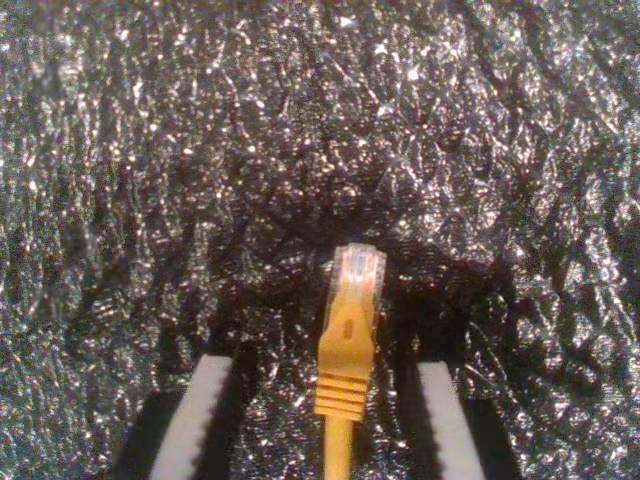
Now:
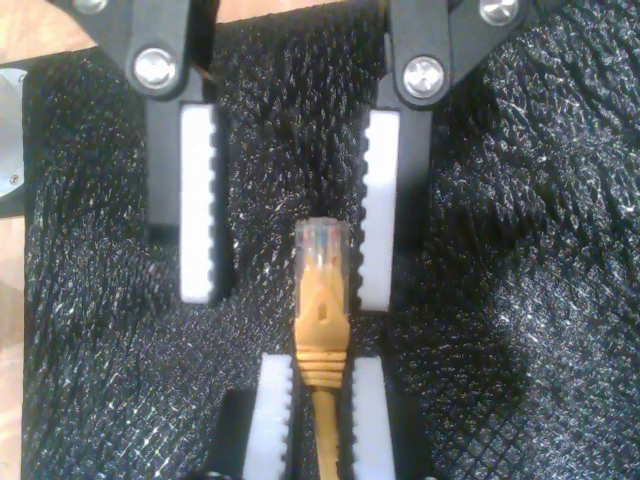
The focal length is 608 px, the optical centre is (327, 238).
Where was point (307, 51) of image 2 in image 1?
out of view
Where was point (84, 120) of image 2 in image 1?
out of view
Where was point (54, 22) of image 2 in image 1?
out of view
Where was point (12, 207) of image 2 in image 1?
out of view
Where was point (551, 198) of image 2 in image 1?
out of view
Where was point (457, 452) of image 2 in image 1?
out of view
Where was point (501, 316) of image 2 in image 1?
out of view
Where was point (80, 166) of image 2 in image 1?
out of view
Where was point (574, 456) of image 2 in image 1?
out of view
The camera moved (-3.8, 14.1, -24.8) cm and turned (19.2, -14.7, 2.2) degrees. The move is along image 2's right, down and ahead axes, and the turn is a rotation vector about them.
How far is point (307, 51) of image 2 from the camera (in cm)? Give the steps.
Same point in image 1: out of view, so can't triangulate
Estimated depth ~ 40.4 cm
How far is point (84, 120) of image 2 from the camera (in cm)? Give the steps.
Same point in image 1: out of view, so can't triangulate
Estimated depth ~ 43.0 cm
